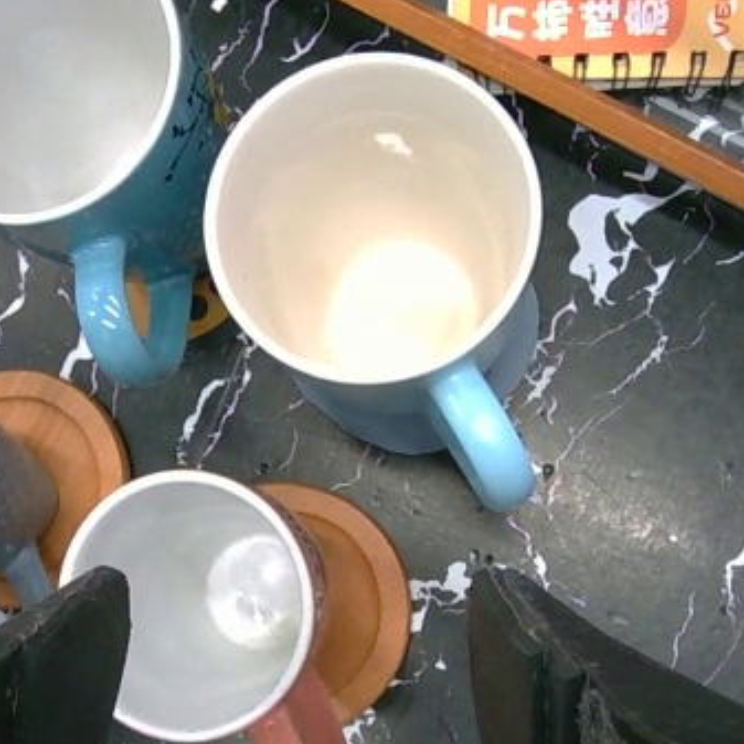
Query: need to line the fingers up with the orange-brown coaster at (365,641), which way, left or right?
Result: Right.
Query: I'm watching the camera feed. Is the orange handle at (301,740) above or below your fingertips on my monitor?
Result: In the image, the orange handle at (301,740) is below the fingertips.
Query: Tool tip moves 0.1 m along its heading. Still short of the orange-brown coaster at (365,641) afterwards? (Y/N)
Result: N
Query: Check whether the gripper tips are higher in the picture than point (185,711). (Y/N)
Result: Y.
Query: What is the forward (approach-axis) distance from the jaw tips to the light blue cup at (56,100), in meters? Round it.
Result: Something like 0.19 m.
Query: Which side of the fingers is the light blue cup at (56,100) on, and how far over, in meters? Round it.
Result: Looks like 0.08 m left.
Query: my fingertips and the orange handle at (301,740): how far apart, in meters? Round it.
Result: About 0.10 m from the orange handle at (301,740).
